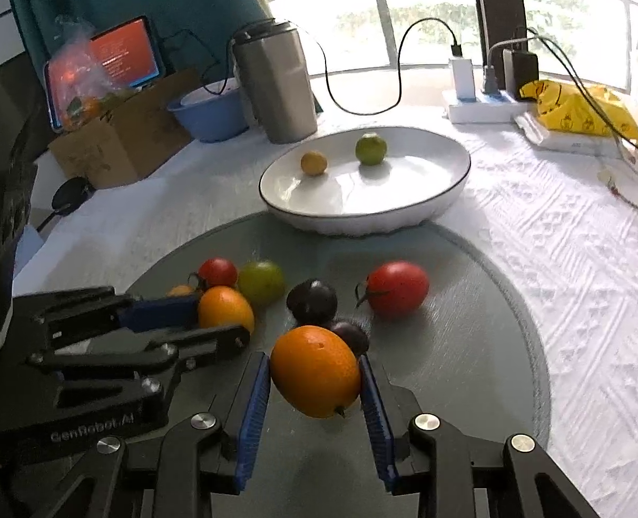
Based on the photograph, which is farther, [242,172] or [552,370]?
[242,172]

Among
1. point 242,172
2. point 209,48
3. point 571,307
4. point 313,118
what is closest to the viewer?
point 571,307

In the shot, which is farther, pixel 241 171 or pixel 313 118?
pixel 313 118

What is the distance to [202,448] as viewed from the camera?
0.067 m

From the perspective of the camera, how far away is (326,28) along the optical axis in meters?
1.621

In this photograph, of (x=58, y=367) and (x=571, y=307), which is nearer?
(x=58, y=367)

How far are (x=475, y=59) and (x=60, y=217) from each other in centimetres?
206.0

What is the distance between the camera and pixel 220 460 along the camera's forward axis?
0.065 metres

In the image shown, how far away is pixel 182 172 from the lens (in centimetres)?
43.4

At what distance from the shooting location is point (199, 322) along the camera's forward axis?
0.179 meters

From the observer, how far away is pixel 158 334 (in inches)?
8.27

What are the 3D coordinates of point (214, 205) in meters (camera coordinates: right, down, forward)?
(-0.111, -0.058, 0.332)

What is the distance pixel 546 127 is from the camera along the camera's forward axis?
0.265m

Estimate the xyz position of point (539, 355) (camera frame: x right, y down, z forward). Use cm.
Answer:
(11.2, 4.7, 13.1)

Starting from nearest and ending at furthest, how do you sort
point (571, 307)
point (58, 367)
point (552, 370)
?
point (58, 367) → point (552, 370) → point (571, 307)

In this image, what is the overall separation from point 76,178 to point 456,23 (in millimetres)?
1953

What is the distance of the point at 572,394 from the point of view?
0.366 ft

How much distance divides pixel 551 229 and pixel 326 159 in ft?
0.730

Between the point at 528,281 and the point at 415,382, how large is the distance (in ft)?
0.320

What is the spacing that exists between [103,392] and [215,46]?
649 millimetres

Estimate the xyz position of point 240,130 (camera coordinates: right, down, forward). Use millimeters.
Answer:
(-128, -213, 495)

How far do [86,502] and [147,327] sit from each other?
5.34 inches

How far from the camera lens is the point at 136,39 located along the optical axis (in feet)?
1.486
